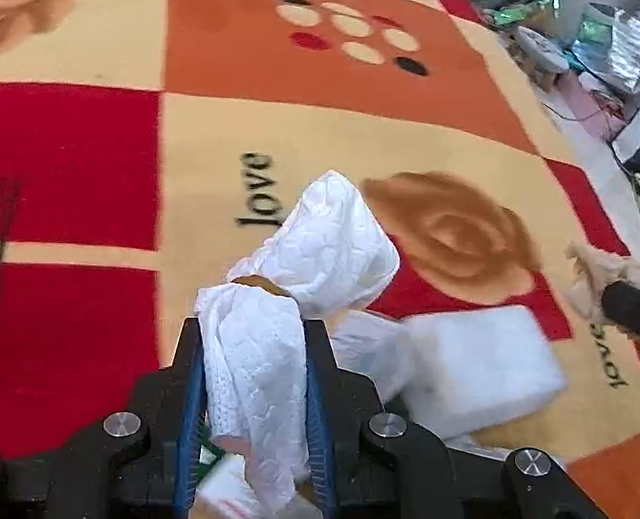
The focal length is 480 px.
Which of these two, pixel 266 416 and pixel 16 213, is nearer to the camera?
pixel 266 416

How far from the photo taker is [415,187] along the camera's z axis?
12.52 inches

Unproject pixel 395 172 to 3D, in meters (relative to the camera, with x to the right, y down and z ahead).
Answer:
(0.052, -0.058, 0.320)

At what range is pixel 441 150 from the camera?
354mm

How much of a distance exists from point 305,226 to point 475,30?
0.552m

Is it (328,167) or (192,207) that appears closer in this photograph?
(192,207)

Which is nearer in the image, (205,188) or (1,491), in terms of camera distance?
(1,491)

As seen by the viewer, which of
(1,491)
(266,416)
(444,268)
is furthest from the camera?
(444,268)

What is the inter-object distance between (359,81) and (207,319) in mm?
309

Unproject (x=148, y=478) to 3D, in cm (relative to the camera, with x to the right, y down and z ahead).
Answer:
(-2.6, 3.6, 6.9)

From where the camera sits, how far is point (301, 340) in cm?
10.9

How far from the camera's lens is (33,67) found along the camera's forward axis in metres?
0.258

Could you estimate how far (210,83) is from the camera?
0.306 m

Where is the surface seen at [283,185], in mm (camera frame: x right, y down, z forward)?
(-21, -43, 278)

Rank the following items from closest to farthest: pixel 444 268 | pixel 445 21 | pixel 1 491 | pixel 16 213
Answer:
pixel 1 491
pixel 16 213
pixel 444 268
pixel 445 21

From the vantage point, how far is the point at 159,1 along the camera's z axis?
1.118 feet

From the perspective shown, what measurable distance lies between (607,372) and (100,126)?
37.2 cm

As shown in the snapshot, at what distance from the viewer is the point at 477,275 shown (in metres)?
0.295

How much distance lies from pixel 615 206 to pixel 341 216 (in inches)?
69.15

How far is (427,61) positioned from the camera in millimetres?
435

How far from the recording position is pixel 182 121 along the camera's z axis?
278 millimetres

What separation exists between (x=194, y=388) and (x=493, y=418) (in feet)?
0.564

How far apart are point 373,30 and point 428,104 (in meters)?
0.110
